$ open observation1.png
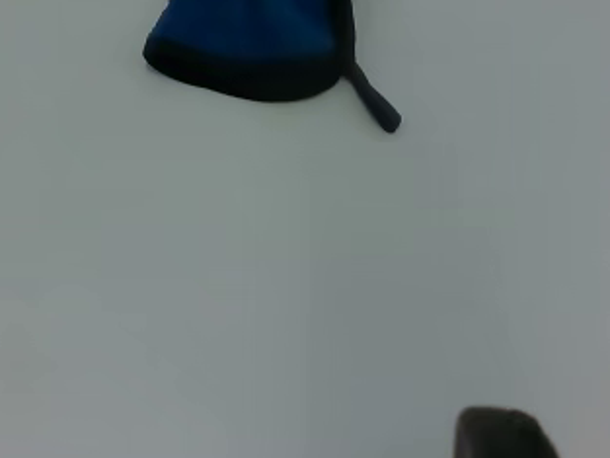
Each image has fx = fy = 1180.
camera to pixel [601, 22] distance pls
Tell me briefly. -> Estimated at 24.3 inches.
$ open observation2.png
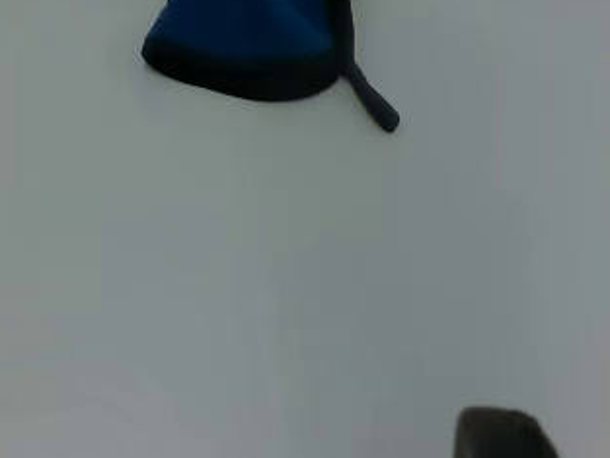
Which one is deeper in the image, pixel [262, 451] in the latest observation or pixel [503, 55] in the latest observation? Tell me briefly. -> My answer is pixel [503, 55] in the latest observation.
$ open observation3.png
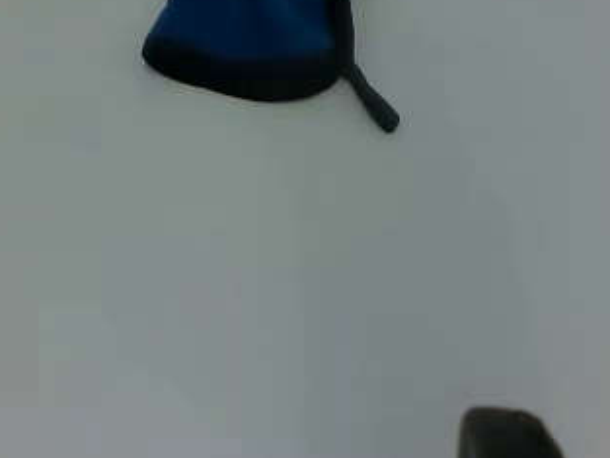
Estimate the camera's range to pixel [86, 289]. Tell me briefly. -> It's about 20.8 inches away.
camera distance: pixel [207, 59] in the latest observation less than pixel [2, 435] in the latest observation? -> no
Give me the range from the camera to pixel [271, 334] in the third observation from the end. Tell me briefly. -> Estimated at 20.6 inches.
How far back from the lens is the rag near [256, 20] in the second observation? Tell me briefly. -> Approximately 23.2 inches.
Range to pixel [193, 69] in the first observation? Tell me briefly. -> The camera is 22.9 inches from pixel [193, 69] in the first observation.
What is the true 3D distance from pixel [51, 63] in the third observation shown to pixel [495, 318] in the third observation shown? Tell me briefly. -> Straight line: 9.8 inches.
